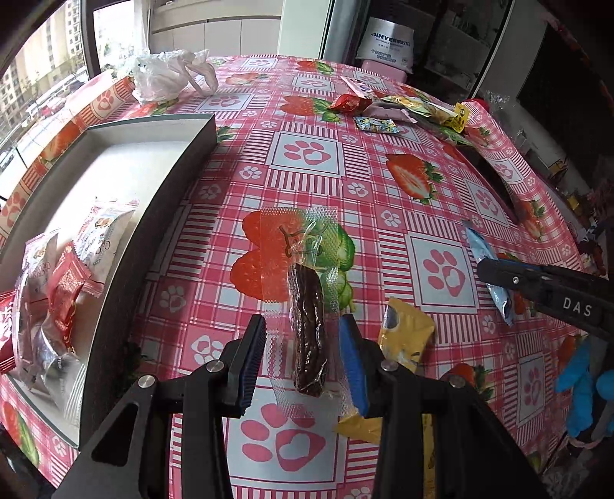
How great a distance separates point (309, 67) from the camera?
0.384 meters

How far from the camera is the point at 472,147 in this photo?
11.54 inches

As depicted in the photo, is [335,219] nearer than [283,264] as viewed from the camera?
No

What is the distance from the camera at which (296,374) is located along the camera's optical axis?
104 mm

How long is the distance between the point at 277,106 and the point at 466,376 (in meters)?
0.356

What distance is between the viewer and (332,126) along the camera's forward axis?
25.1 cm

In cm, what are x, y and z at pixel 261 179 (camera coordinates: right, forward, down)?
(-3.4, 18.9, -7.0)

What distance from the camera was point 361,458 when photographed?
10.0 cm

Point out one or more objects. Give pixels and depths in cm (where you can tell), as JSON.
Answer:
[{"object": "tablecloth", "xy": [384, 199], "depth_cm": 19.9}, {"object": "clear-wrapped sausage", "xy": [307, 330]}]

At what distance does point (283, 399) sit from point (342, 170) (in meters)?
0.194

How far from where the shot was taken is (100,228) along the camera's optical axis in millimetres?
122

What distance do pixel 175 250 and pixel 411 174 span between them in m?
0.238

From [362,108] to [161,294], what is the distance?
0.324 m

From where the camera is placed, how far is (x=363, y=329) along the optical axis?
0.140 meters

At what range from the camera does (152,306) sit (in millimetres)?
126

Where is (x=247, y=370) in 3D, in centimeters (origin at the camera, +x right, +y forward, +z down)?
(-2.0, 8.1, 4.1)

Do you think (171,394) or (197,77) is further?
(197,77)
